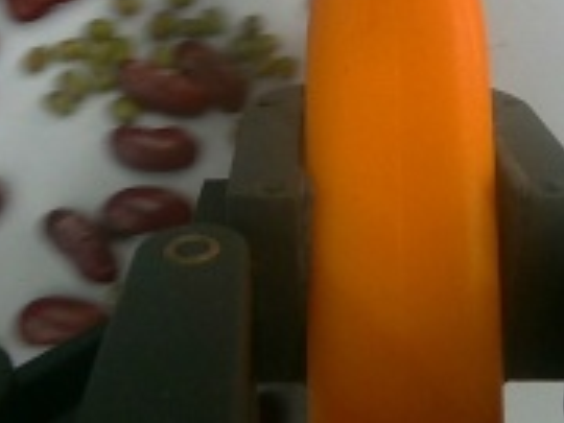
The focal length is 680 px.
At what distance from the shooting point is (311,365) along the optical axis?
0.074 metres

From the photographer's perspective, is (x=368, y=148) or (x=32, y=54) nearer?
(x=368, y=148)

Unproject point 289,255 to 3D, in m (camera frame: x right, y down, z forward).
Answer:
(0.001, 0.004, 0.071)

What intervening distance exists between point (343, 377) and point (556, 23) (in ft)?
0.379

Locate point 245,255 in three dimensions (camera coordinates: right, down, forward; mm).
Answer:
(-3, 4, 70)

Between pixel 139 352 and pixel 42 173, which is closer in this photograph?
pixel 139 352

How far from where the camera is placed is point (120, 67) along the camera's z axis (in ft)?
0.413

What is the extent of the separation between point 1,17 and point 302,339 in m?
0.086

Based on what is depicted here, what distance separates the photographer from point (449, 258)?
0.068 metres

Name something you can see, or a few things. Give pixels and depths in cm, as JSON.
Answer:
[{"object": "hand brush", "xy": [396, 10], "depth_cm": 6.7}]

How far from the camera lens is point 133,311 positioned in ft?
0.204

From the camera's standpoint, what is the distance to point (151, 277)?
0.067 meters

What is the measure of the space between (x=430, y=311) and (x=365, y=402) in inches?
0.44

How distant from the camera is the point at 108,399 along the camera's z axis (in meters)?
0.053

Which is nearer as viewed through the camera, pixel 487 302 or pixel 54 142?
pixel 487 302

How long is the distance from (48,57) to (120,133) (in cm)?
1.8

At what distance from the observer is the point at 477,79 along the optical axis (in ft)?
0.226

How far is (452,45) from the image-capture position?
0.067 m
